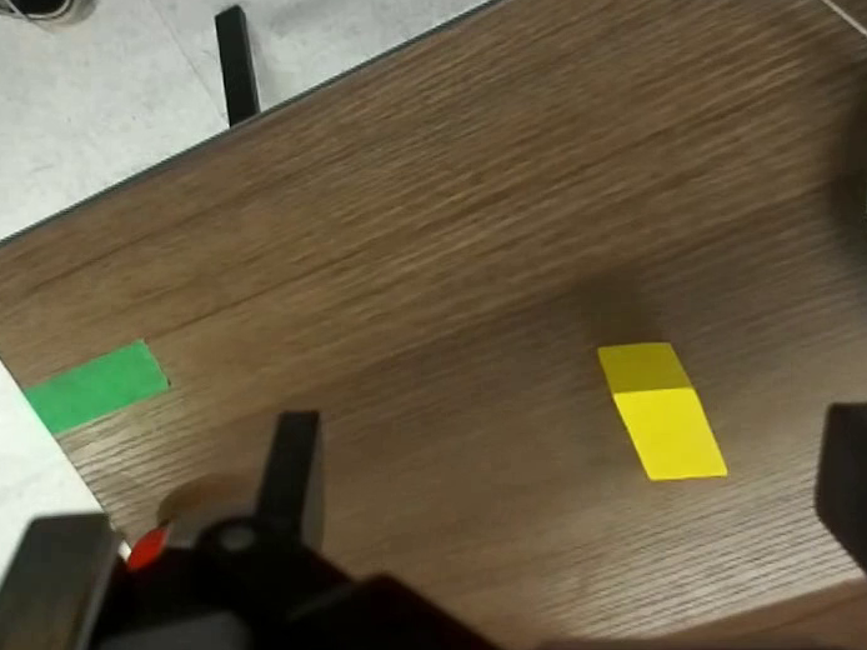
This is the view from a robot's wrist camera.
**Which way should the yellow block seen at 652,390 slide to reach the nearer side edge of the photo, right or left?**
right

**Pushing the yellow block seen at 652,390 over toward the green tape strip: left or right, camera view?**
left

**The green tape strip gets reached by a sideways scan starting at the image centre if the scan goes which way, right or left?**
left

